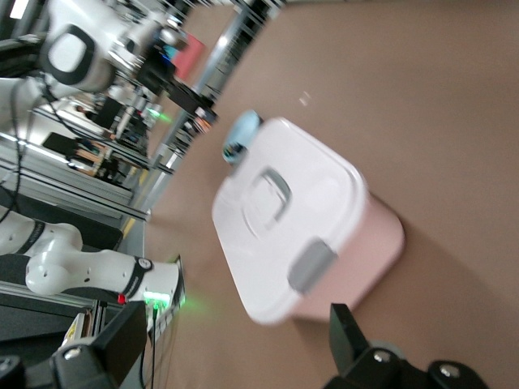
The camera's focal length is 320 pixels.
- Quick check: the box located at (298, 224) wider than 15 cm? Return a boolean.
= true
